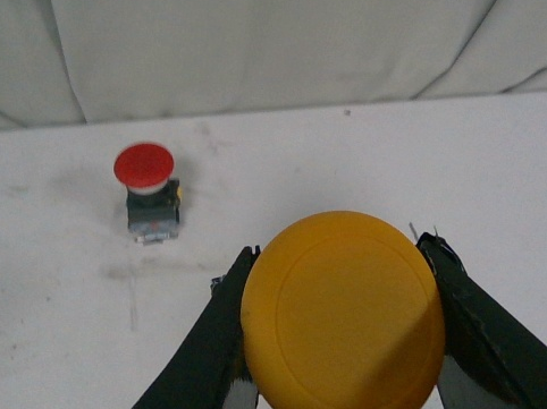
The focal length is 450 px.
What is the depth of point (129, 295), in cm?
31.1
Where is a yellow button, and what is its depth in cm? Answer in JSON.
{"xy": [343, 326], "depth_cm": 7.1}
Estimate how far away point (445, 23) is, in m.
0.38
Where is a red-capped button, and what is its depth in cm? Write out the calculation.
Pixel: (143, 165)
Endpoints: (115, 165), (173, 165)
Apparent span = 173 − 115 = 58 px
Physical span ≈ 3.7 cm
Depth = focal length × physical span / apparent span = 450 × 3.7 / 58 = 28.7 cm
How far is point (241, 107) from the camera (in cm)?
42.7
